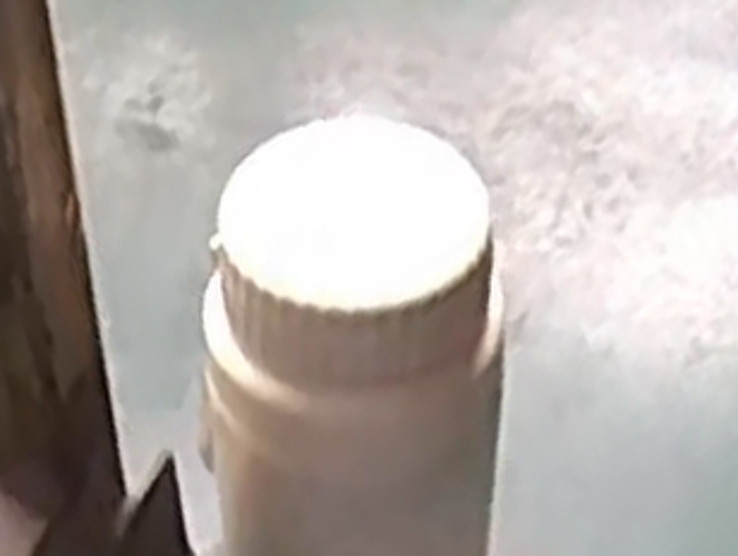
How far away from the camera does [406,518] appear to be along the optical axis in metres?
0.605

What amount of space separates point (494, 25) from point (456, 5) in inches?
1.05

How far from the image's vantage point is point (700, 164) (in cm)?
86.7

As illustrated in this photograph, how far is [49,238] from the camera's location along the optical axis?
0.458 m

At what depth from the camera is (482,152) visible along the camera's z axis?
2.866ft

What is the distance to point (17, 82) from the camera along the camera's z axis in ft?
1.372

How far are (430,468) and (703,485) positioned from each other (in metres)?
0.199

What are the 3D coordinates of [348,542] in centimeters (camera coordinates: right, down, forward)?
(-0.7, 8.6, 59.2)

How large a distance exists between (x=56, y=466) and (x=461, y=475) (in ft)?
0.523

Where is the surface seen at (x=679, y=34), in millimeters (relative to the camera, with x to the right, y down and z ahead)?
(158, -123, 940)

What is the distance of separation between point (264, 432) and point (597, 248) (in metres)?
0.292

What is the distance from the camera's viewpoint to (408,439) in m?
0.574

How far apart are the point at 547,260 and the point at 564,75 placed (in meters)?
0.126

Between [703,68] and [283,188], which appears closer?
[283,188]

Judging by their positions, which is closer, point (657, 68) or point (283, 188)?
point (283, 188)

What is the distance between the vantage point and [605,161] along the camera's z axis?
0.866m

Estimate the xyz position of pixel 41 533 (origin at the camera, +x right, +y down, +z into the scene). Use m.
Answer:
(-0.093, 0.072, 0.513)

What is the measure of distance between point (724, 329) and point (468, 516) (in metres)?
0.218

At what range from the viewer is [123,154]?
86.7cm

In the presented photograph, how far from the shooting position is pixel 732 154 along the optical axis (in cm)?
87.1
